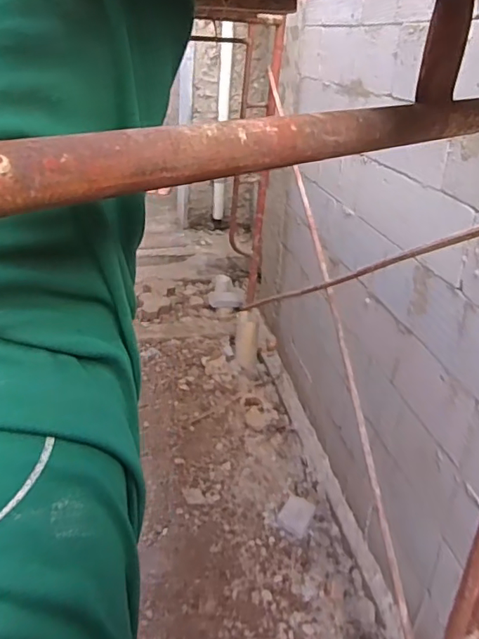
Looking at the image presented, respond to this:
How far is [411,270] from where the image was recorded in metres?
1.492

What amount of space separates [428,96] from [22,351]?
0.227 metres

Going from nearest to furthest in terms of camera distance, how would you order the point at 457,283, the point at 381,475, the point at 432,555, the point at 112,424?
the point at 112,424 → the point at 457,283 → the point at 432,555 → the point at 381,475

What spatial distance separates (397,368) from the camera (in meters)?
1.673

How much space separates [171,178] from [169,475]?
2.273 metres

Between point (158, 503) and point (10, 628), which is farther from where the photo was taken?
point (158, 503)

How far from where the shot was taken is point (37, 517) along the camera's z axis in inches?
6.61

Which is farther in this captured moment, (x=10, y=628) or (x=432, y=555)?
(x=432, y=555)

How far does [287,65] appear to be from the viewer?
2358 mm

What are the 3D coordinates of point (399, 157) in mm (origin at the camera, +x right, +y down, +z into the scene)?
(466, -478, 1510)

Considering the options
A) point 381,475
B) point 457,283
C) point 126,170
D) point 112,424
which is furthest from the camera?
point 381,475

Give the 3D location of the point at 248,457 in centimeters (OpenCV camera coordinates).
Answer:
(3.1, 55.1, 228.8)

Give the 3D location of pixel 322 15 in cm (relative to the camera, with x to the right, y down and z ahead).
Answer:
(34.1, -123.4, 198.8)

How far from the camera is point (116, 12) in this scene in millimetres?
158

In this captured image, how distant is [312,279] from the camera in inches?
95.20

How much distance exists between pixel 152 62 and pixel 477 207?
3.878 ft

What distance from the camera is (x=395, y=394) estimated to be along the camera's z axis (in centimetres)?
169.3

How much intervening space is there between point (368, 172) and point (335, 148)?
1616 mm

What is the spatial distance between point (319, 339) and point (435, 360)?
2.902 feet

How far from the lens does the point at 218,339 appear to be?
2.974 m

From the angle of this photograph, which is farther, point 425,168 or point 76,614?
point 425,168

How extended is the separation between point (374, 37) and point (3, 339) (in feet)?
5.460

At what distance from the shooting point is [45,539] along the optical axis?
0.551ft
